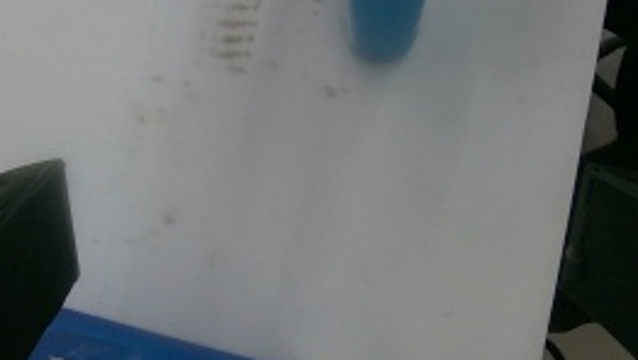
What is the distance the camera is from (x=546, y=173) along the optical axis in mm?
351

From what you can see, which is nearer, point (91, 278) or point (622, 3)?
point (91, 278)

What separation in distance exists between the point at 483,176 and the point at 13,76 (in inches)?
13.72

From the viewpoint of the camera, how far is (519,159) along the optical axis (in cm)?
35.2

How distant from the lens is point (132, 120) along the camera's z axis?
0.372 metres

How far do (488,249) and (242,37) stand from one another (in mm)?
217

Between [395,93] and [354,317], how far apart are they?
15.1 cm

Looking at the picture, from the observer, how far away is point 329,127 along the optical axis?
361 millimetres

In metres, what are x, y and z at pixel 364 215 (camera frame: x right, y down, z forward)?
(0.029, 0.023, 0.358)

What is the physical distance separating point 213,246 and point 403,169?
14.0 cm

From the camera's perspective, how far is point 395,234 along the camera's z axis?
0.356 meters

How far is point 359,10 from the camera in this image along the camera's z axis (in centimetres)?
28.1

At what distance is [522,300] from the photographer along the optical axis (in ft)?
1.148

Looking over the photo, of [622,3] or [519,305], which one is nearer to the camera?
[519,305]

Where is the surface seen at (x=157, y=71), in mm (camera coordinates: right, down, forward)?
(-118, -79, 371)

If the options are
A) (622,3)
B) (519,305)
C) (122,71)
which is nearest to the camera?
(519,305)

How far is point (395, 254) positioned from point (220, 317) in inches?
4.99

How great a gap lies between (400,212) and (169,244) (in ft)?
0.528

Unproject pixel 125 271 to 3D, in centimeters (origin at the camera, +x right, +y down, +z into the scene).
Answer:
(-13.9, 6.5, 36.9)

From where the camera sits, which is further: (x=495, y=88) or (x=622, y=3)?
(x=622, y=3)

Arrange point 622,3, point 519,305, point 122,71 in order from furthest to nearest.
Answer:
point 622,3 → point 122,71 → point 519,305

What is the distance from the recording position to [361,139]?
1.178 feet

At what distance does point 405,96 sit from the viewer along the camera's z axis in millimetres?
358
